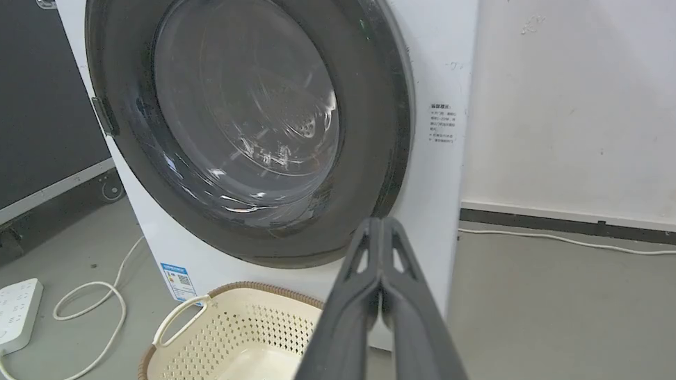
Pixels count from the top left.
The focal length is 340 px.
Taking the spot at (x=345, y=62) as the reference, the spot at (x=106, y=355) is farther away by 344 mm.
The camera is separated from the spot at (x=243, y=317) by 681 mm.
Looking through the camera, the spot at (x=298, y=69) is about 467 mm away.
